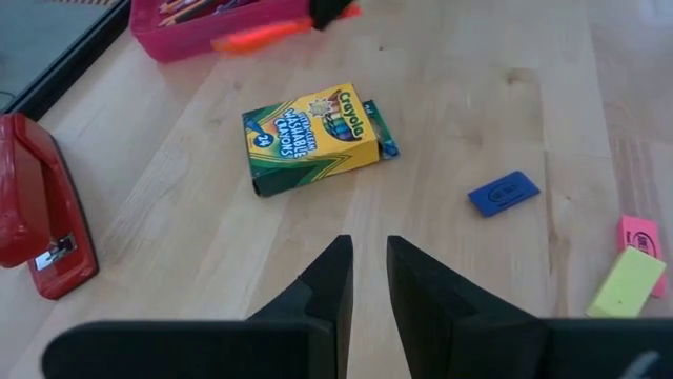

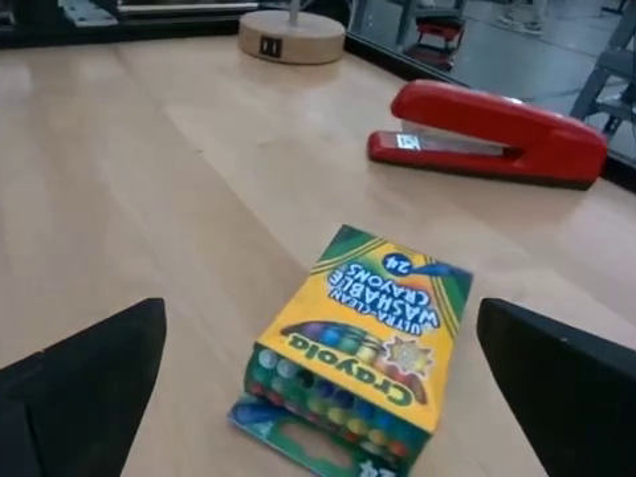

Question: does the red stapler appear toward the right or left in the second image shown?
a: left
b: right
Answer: b

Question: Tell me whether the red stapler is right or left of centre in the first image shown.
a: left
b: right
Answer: a

